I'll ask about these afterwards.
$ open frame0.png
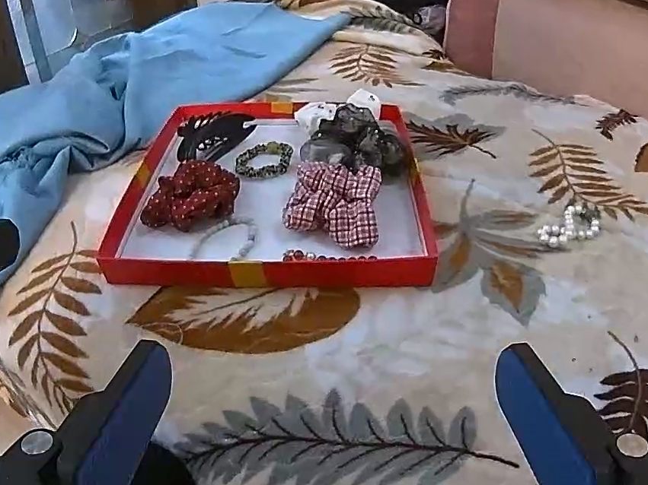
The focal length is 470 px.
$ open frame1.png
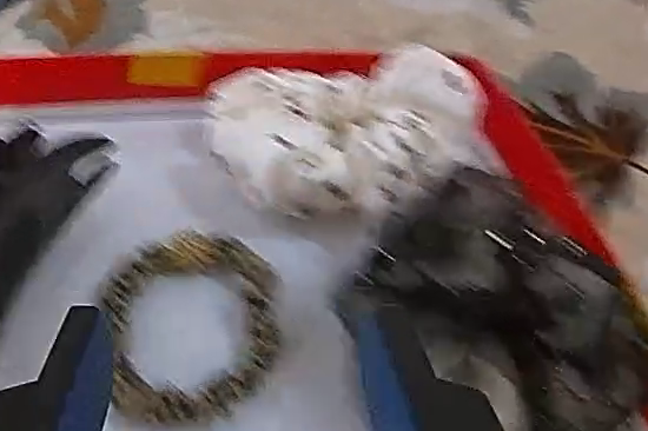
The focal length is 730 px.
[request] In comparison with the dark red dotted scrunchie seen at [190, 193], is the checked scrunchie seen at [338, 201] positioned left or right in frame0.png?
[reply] Right.
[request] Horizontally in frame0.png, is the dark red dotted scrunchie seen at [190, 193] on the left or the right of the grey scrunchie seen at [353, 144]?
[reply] Left.
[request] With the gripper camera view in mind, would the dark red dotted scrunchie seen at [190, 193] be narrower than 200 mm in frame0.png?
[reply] Yes.
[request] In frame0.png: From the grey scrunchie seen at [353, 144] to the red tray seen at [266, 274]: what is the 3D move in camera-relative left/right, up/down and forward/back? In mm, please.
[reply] Left: 67 mm / down: 111 mm / back: 105 mm.
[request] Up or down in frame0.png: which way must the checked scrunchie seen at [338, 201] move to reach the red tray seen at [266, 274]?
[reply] Down.
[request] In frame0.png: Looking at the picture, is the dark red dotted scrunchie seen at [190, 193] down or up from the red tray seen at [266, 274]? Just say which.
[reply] Up.
